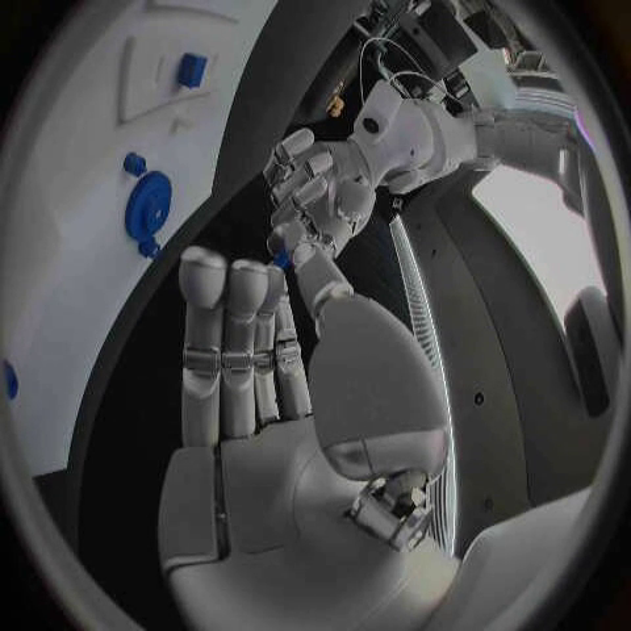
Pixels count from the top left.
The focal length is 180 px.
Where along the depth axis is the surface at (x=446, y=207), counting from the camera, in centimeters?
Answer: Looks like 171 centimeters.
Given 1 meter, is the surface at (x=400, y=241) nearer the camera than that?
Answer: No
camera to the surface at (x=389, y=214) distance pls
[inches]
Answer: I'd estimate 104 inches.
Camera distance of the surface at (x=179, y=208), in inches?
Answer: Roughly 7 inches.
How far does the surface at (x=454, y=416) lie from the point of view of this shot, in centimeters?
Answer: Estimated at 112 centimeters.
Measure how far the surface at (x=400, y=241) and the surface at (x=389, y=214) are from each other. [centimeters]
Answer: 52 centimeters or so.
